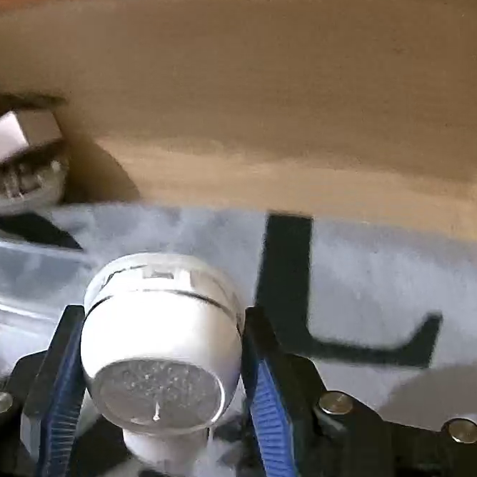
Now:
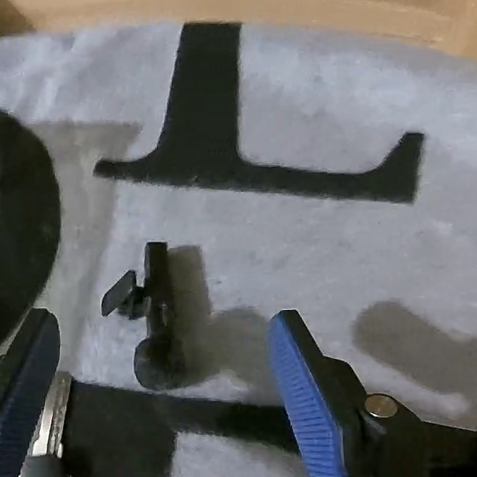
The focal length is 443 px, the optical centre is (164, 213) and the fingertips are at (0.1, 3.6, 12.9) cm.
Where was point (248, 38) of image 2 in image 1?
[318, 233]
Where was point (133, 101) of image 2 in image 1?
[231, 280]
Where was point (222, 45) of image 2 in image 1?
[298, 238]
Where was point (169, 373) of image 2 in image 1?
out of view
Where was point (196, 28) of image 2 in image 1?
[278, 221]
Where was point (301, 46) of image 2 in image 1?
[357, 241]
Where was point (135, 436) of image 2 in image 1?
out of view
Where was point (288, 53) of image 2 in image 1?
[347, 247]
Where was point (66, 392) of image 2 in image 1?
out of view
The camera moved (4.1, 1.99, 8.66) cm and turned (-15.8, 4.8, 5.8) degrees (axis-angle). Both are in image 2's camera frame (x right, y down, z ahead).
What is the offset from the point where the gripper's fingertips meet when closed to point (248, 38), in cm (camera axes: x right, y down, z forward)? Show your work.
Match in image 1: (318, 233)
Lens distortion: too large to triangulate
Depth ≈ 27.3 cm
Right of the camera ≈ 5.6 cm
Down from the camera ≈ -11.5 cm
Offset = (right, down, depth) − fingertips = (5.6, -11.5, 27.3) − (0.1, 3.6, 12.9) = (5.5, -15.1, 14.4) cm
Between the fingers? no
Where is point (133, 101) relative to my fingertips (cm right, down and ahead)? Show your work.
Match in image 1: (231, 280)
Lens distortion: small
Corrected for the turn = (231, 280) rotated by (15.8, -4.8, -5.8) degrees = (193, 152)
Shift in x = 193 − 133 = 60 px
Pixels from centre = 193 − 164 = 29 px
Depth = (focal length × move right − pixels from centre × move ahead) / shift = (443 × 4.1 − 29 × 8.66) / 60 = (1816.3 − 251.14) / 60 = 1565.16 / 60 = 26.1 cm
Right of the camera ≈ -1.9 cm
Down from the camera ≈ -6.8 cm
Offset = (right, down, depth) − fingertips = (-1.9, -6.8, 26.1) − (0.1, 3.6, 12.9) = (-2.0, -10.4, 13.2) cm
Between the fingers? no
